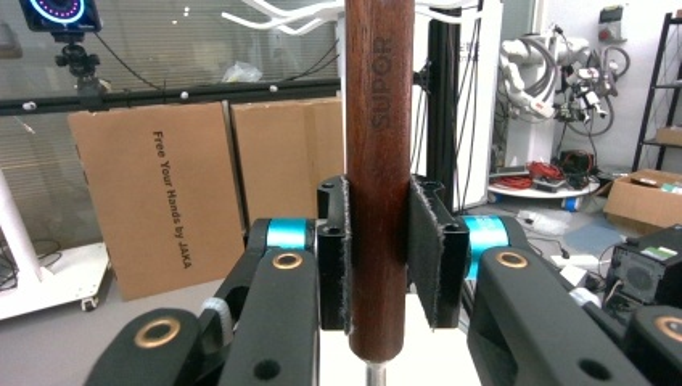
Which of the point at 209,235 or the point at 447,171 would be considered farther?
the point at 209,235

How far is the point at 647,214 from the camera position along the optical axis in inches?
82.83

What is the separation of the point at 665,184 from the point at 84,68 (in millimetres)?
2950

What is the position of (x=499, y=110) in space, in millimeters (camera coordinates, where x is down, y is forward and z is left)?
(-661, 2805, -1273)

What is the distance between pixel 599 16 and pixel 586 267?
231.8cm

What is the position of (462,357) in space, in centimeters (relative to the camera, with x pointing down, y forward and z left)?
(23.6, 49.5, -17.2)

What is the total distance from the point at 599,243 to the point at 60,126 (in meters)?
3.348

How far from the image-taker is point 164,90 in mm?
936

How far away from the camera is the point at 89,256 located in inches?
82.21

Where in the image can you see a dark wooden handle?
(378,161)

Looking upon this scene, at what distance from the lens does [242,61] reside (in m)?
2.451

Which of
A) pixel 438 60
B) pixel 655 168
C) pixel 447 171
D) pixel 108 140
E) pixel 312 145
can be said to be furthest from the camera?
pixel 655 168

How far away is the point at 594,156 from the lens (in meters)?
2.962

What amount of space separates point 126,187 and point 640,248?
2.156 metres

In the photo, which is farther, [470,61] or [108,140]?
[470,61]

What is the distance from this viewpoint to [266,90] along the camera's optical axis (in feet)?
3.473

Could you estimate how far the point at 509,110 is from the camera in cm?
281.1

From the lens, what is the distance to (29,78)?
1.928 meters
